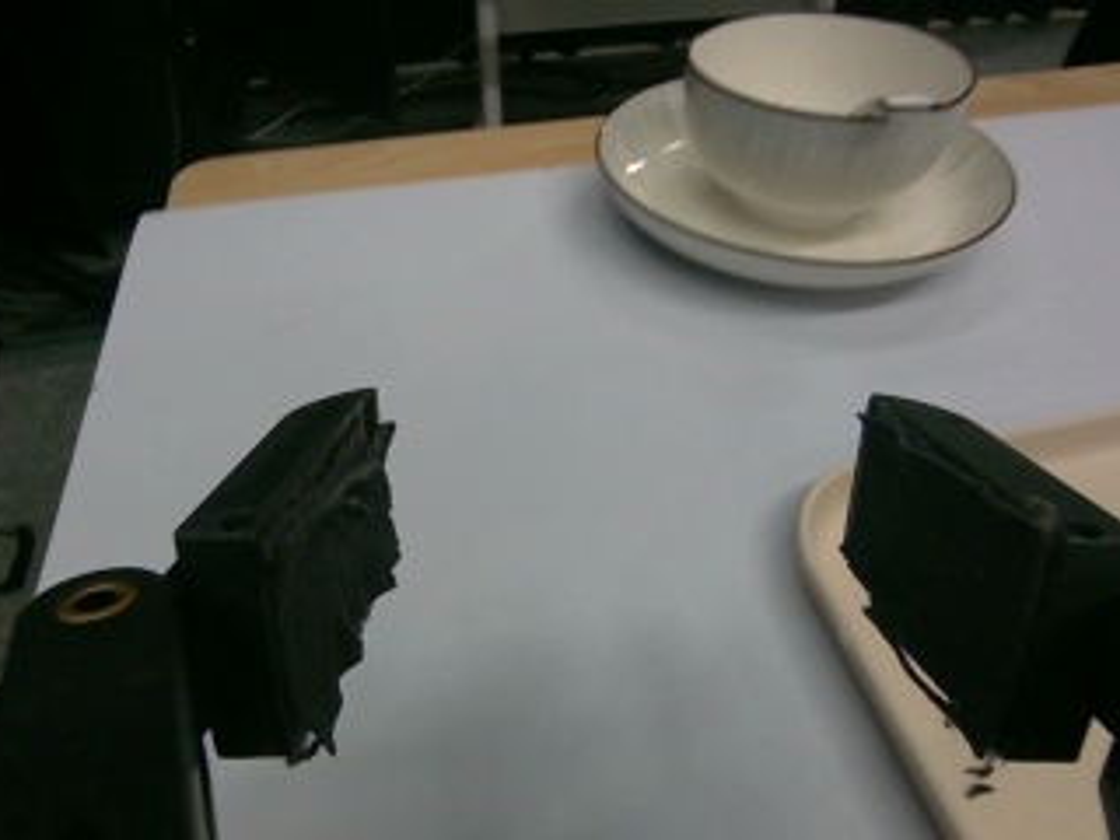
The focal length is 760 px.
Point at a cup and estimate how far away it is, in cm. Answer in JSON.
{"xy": [792, 131], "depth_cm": 27.7}
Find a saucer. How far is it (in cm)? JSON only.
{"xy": [911, 236], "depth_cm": 32.7}
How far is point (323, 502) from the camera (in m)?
0.079
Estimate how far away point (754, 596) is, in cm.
21.6
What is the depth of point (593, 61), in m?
2.089
